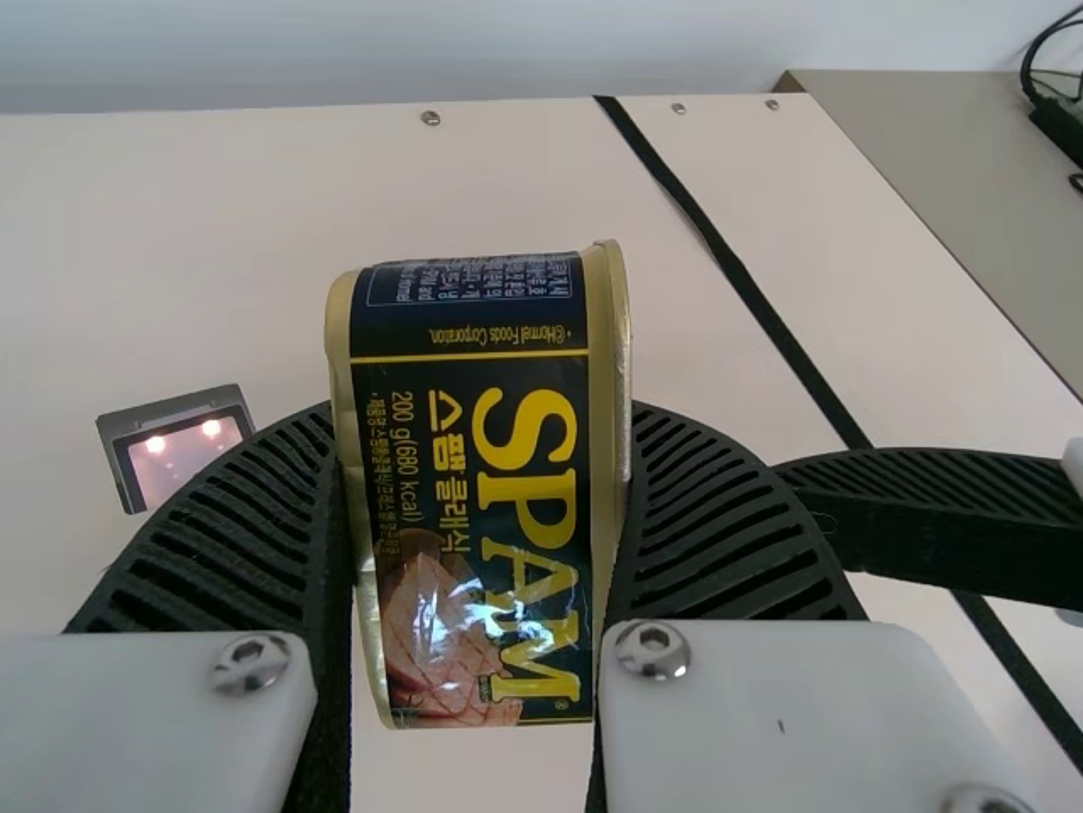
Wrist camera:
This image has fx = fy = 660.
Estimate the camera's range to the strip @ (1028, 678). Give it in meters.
0.403 m

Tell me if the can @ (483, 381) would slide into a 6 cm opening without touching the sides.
yes

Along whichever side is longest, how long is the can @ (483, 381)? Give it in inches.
3.3 in

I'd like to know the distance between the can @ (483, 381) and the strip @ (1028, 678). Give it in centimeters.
46.4 cm

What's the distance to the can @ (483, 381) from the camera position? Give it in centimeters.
10.7 cm

